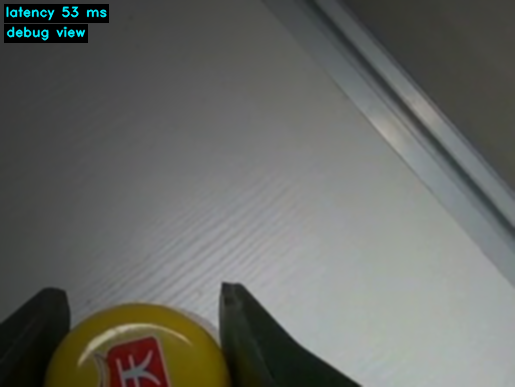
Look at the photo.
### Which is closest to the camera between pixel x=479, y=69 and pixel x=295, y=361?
pixel x=295, y=361

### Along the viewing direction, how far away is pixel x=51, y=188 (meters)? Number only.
0.318

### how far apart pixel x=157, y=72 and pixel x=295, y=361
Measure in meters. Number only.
0.267

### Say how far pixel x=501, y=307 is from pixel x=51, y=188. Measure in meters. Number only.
0.218

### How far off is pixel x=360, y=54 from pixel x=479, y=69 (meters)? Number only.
0.059

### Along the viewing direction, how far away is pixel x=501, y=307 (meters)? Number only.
0.333

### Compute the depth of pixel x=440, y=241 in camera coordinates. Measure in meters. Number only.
0.339

